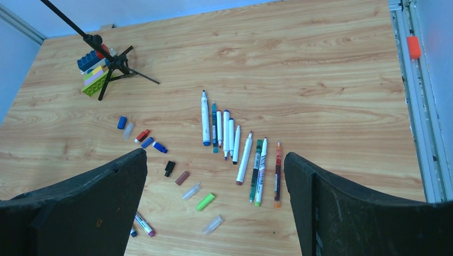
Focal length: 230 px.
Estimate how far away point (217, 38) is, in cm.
60.3
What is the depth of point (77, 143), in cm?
60.4
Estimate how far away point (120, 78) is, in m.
0.652
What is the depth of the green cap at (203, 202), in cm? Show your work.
Actual size: about 4.2 cm
Edges: (196, 209), (212, 194)
Size in pixels = sqrt((212 - 196)^2 + (209 - 194)^2) = 22 px
Distance = focal length * actual size / size in pixels = 230 * 4.2 / 22 = 43.9 cm
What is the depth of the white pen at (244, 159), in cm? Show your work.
Actual size: about 11.1 cm
Edges: (238, 185), (251, 130)
Size in pixels = sqrt((251 - 238)^2 + (185 - 130)^2) = 57 px
Distance = focal length * actual size / size in pixels = 230 * 11.1 / 57 = 44.8 cm
